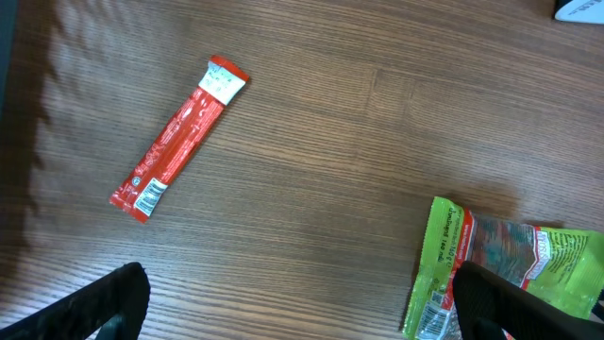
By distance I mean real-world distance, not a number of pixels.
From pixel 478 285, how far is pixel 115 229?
275 millimetres

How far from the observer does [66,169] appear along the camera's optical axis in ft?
0.824

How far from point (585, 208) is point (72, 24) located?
1.644 ft

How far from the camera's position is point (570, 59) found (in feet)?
0.952

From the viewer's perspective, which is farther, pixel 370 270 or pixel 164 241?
pixel 370 270

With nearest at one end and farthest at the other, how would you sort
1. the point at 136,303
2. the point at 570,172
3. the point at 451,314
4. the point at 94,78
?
the point at 136,303, the point at 94,78, the point at 451,314, the point at 570,172

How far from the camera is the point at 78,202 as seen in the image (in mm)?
255

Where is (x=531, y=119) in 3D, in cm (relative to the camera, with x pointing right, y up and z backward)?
(22.1, 4.9, -29.3)

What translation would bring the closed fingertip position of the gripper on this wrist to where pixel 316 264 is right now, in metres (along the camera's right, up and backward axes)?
(0.014, -0.054, -0.189)

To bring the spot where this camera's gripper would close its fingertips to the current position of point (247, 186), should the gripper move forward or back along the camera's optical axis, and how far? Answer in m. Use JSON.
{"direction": "forward", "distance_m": 0.174}

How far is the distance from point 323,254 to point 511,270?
174 millimetres

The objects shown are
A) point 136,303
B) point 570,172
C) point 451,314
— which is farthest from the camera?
point 570,172

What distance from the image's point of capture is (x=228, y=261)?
27.5 cm

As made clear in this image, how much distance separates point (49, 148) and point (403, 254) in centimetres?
32.2

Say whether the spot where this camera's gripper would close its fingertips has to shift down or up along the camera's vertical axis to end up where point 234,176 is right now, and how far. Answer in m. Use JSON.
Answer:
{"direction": "up", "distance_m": 0.029}

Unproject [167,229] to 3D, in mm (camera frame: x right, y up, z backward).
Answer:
(-118, -52, -265)

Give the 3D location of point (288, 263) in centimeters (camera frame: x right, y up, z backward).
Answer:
(-1.3, -8.5, -28.1)

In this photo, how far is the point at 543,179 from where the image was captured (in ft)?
0.987

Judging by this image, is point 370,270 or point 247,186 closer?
point 247,186

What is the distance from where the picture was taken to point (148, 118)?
25.4 cm

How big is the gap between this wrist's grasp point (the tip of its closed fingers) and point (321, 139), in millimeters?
188

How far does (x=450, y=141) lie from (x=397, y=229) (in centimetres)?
9.7

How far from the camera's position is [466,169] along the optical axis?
0.291 metres

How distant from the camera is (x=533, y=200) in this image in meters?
0.302

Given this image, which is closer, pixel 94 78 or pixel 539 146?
pixel 94 78

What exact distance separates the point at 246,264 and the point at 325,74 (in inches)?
7.21

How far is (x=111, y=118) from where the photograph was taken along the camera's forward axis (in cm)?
25.1
